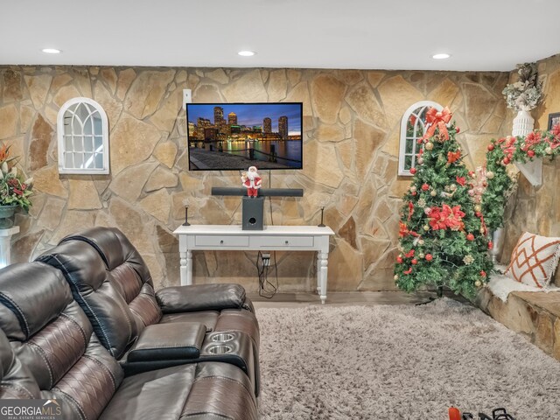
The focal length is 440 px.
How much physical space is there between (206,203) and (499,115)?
10.2 feet

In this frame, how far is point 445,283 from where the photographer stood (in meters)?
4.12

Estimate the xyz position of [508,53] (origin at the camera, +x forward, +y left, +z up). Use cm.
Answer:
(363, -187, 128)

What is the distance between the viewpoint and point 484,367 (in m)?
2.92

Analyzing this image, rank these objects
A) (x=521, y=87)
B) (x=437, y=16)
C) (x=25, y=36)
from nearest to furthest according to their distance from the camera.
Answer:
(x=437, y=16) → (x=25, y=36) → (x=521, y=87)

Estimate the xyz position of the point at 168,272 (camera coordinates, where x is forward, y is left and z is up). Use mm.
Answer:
(4590, 1157, -649)

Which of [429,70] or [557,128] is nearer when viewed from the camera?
[557,128]

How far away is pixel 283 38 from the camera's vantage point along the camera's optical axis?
321cm

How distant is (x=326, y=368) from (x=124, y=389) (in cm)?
146

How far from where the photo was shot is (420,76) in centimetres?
441

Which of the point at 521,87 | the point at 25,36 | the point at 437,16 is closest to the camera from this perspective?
the point at 437,16

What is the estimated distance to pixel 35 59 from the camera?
4035 mm

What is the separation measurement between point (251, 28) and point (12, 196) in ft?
9.37

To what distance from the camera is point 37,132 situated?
4.38 metres

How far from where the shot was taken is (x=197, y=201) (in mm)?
4508

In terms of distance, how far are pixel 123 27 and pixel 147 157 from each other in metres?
1.65

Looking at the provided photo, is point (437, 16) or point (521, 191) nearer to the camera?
point (437, 16)

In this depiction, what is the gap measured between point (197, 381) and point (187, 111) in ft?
10.0

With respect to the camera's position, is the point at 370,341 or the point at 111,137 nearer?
the point at 370,341

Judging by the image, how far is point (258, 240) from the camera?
4.13 metres

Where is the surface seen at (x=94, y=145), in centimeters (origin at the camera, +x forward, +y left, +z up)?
(441, 185, 64)

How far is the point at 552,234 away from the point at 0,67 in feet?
17.4

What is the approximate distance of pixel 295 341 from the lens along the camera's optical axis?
3.31 m
